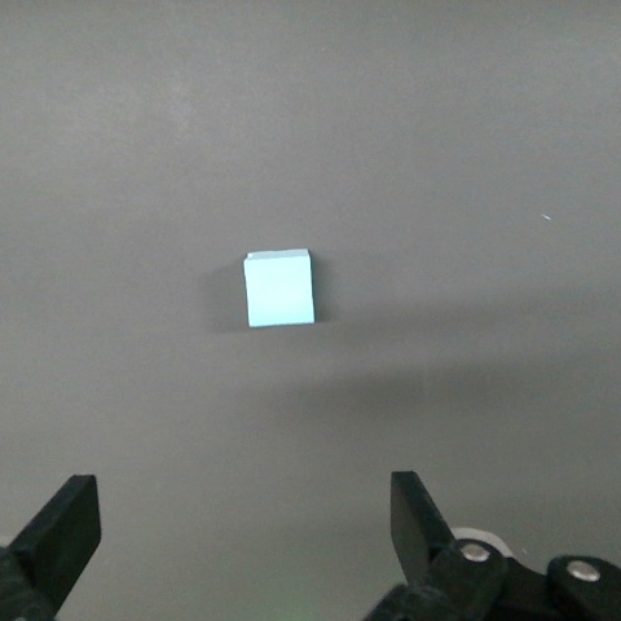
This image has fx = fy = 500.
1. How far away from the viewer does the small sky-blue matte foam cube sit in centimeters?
43.6 cm
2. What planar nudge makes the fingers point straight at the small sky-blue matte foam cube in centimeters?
right: 1.0 cm and up: 7.4 cm
